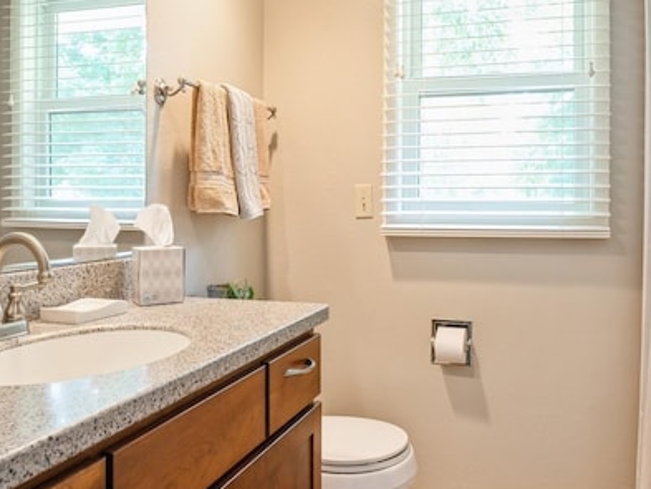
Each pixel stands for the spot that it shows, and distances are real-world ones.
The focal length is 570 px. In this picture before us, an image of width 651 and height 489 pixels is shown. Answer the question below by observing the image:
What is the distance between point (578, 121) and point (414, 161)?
1.88 feet

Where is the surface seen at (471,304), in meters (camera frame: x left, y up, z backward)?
(-0.51, -0.21, -1.99)

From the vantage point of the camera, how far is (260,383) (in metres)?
1.15

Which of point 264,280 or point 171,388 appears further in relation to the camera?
point 264,280

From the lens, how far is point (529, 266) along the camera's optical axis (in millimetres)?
1901

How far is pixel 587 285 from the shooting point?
184cm

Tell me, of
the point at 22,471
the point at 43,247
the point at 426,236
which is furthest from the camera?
the point at 426,236

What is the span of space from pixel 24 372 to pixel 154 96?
0.82 metres

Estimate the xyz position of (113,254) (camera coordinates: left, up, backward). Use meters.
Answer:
(0.54, -0.02, -1.56)

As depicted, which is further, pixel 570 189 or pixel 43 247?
pixel 570 189

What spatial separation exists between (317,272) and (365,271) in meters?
0.19

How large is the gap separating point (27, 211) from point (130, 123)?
37cm

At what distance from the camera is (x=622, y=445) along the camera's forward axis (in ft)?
6.10

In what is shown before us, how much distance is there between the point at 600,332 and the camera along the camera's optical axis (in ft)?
6.06

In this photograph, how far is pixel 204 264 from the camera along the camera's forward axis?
1925 millimetres

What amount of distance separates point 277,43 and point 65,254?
3.84 ft

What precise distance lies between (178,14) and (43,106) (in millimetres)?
555

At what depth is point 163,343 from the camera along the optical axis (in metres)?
1.24

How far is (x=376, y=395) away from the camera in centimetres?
216

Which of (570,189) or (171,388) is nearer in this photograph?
(171,388)

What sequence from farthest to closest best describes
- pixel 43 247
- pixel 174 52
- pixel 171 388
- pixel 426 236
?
pixel 426 236 → pixel 174 52 → pixel 43 247 → pixel 171 388

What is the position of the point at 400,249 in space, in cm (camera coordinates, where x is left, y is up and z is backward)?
(-27, -2, -207)

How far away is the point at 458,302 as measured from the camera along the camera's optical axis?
6.58 feet
